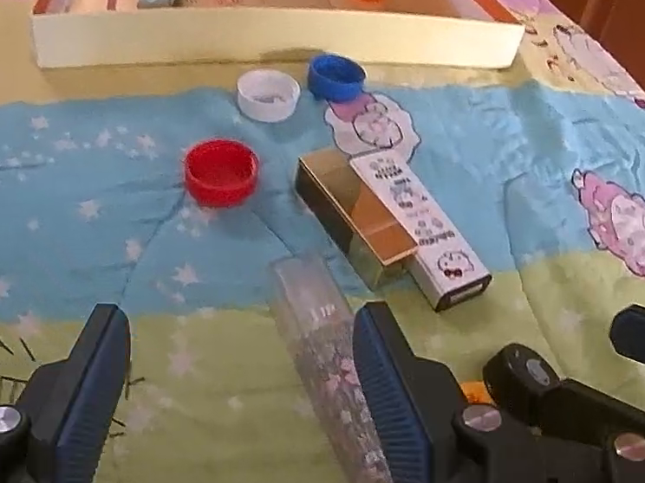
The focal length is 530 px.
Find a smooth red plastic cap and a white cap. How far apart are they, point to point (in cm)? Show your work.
Smooth red plastic cap: pixel (218, 171), depth ≈ 22.5 cm
White cap: pixel (266, 93), depth ≈ 26.6 cm
Gap in the image plane ≈ 4.6 cm
Depth gap = 26.6 − 22.5 = 4.1 cm
Straight-line distance = √(gap in the image plane² + depth gap²) = √(4.6² + 4.1²) = 6.2 cm
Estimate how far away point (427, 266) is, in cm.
18.6
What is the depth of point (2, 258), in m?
0.184
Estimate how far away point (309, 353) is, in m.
0.154
